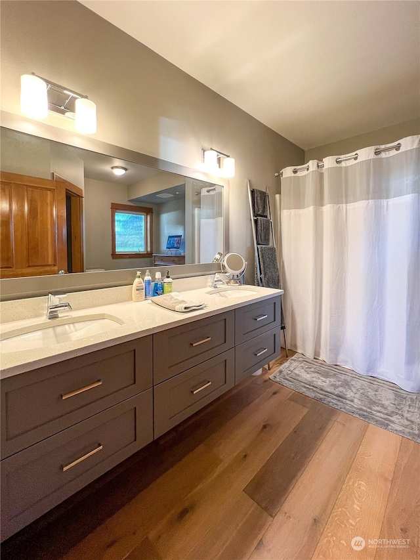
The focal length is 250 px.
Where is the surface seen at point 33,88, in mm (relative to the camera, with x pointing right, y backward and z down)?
(-800, -1129, -867)

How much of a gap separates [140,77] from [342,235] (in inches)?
79.7

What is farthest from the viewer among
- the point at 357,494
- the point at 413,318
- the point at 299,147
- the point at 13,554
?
the point at 299,147

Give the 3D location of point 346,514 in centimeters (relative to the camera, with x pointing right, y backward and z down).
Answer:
(59, -107, 101)

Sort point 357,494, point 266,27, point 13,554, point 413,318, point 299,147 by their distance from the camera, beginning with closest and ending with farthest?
point 13,554
point 357,494
point 266,27
point 413,318
point 299,147

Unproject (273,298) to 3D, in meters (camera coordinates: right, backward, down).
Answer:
(0.47, -1.83, 0.14)

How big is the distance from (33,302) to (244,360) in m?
1.20

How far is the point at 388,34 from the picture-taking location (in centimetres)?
152

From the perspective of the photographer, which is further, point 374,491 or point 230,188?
point 230,188

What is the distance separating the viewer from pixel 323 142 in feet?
9.62

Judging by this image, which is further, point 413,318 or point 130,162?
point 413,318

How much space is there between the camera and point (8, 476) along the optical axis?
74 centimetres

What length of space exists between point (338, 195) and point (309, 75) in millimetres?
981

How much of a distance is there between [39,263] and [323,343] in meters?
2.44

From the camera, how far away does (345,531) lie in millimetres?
1008

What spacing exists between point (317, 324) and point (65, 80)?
8.69 ft

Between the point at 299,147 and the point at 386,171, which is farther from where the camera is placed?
the point at 299,147

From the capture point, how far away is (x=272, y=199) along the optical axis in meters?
2.75

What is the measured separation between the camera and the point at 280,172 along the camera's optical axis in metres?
2.68

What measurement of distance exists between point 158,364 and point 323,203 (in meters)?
2.20

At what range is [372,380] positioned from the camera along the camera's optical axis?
2143 millimetres

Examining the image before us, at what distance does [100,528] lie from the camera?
3.31 feet

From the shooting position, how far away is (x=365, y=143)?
2.71 meters
